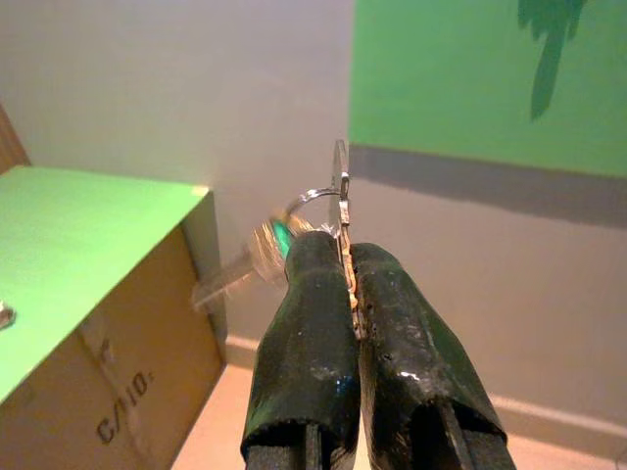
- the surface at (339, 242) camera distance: 9.3 centimetres.
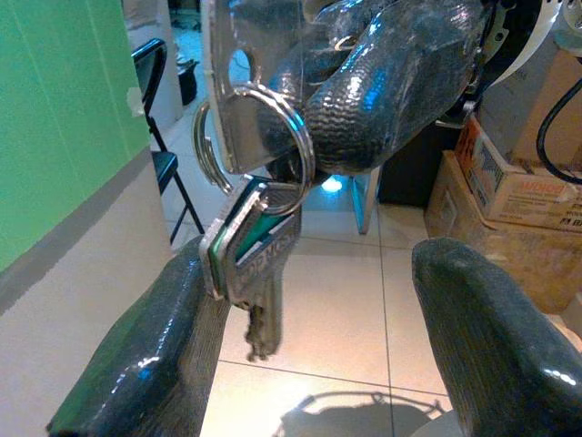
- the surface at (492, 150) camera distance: 105.1 centimetres.
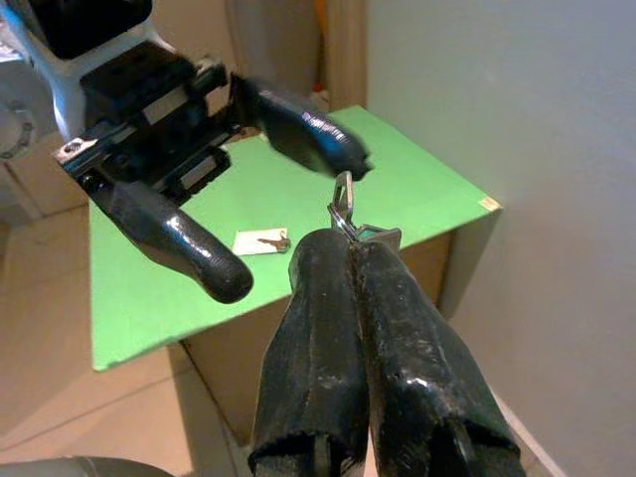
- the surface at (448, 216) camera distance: 62.4 centimetres.
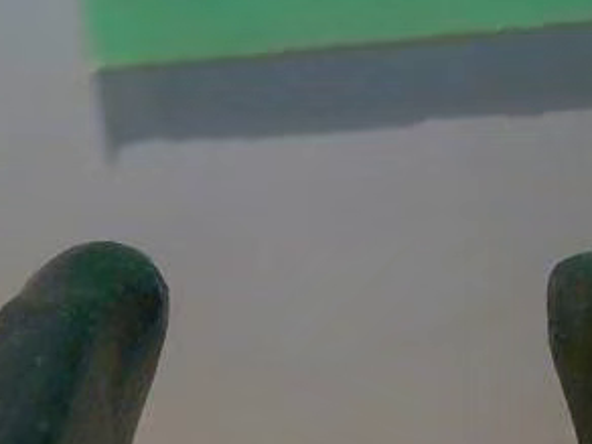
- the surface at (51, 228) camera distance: 45.3 centimetres.
